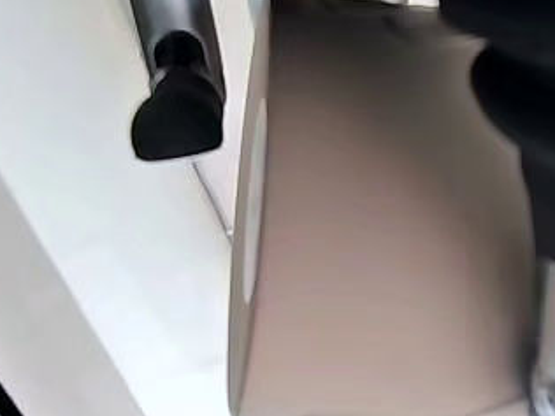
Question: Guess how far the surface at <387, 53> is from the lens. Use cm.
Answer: 9.6 cm

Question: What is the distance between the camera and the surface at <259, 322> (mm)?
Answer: 88 mm

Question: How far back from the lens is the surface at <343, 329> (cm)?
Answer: 8.7 cm

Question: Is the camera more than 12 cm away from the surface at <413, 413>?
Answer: no

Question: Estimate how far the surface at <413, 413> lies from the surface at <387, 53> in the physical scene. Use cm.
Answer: 6.3 cm

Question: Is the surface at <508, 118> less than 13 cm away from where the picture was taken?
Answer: yes

